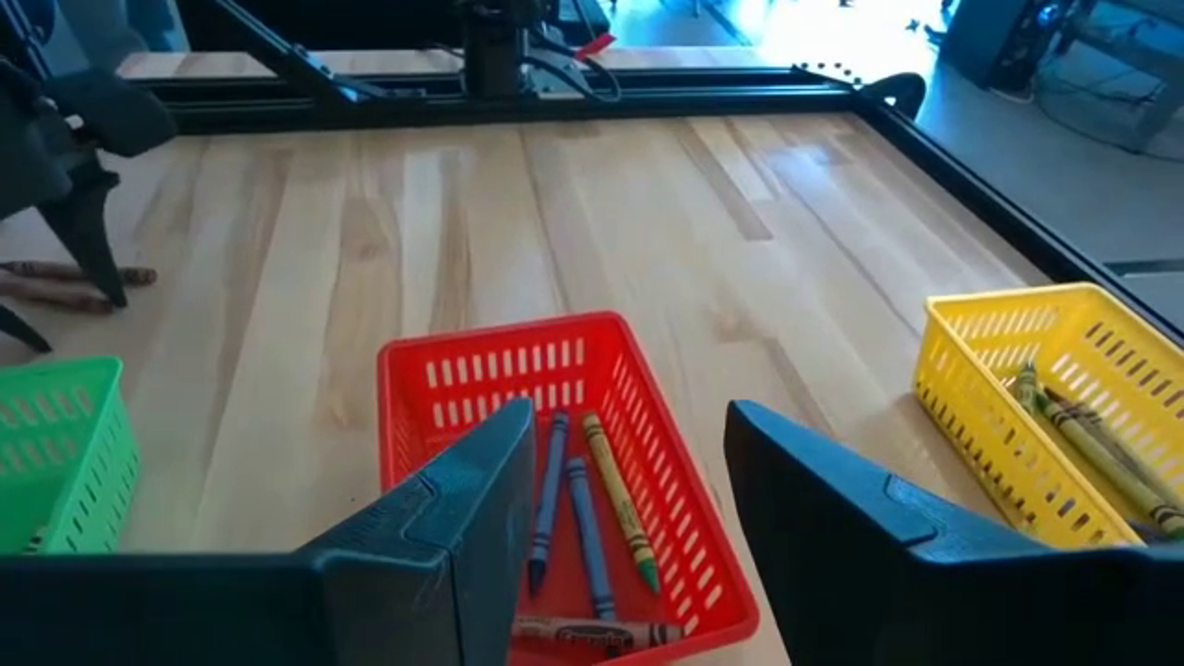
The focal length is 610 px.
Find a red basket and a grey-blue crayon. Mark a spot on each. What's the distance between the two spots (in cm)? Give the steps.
Red basket: pixel (565, 361), depth: about 29.2 cm
Grey-blue crayon: pixel (578, 468), depth: about 27.9 cm
Gap in the image plane: about 4.9 cm
Depth gap = 29.2 - 27.9 = 1.3 cm
Total distance = sqrt(gap in the image plane^2 + depth gap^2) = sqrt(4.9^2 + 1.3^2) = 5.1 cm
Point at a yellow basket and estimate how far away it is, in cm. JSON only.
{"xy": [1062, 326], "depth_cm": 33.2}
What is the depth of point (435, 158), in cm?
49.6
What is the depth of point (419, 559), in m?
0.055
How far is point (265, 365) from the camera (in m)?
0.324
